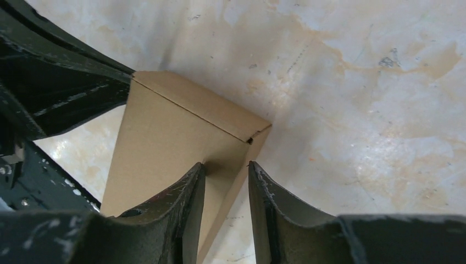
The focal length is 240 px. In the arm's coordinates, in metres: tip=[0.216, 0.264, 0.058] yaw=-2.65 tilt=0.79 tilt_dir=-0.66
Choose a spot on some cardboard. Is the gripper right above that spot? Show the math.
Cardboard: pixel (185, 127)
Spot straight below the gripper: (226, 166)
Gap right in the image ≈ -0.025 m
Gap up in the image ≈ 0.024 m
Image right, in the arm's axes = (cos(yaw), sin(yaw)) = (cos(-2.65), sin(-2.65)) = (-0.882, -0.472)
Image up, in the arm's axes = (-sin(yaw), cos(yaw)) = (0.472, -0.882)
Move = gap right × image right + gap up × image up = -0.025 × (-0.882, -0.472) + 0.024 × (0.472, -0.882) = (0.033, -0.009) m
Goal = tip + move = (0.216, 0.264) + (0.033, -0.009) = (0.249, 0.255) m
Distance to move = √(0.033² + (-0.009)²) = 0.034 m
Lined up (within 0.02 m)? 0.034 ≥ 0.02, so no
